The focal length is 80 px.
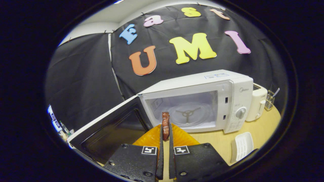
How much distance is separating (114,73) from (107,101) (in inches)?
16.38

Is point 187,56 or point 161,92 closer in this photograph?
point 161,92

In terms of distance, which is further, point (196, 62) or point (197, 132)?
point (196, 62)

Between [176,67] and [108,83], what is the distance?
0.770m

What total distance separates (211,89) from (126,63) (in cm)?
89.3

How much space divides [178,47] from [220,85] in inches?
22.73

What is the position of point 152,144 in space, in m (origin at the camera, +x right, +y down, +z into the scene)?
(-0.012, 0.068, 0.075)

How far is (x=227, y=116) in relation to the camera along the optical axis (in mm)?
216

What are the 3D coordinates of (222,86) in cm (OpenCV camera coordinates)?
(18.4, -2.2, 20.0)

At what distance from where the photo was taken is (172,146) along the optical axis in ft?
0.228

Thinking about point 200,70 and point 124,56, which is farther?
point 124,56

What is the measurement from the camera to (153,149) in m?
0.060

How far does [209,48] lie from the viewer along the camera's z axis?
49.2 cm

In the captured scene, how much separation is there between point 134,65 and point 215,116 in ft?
2.798

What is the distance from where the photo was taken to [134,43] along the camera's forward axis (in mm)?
705

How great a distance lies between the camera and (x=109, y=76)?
32.29 inches

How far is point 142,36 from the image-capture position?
0.653 m

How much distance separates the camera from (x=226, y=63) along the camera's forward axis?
1.532 ft

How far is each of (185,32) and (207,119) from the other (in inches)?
30.70

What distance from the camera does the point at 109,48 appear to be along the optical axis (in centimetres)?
79.9

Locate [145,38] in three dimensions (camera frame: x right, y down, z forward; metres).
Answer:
(-0.173, -0.629, 0.652)

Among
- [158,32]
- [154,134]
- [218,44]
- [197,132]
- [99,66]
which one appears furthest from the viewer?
[99,66]

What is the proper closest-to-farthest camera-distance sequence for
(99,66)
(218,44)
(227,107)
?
(227,107) → (218,44) → (99,66)
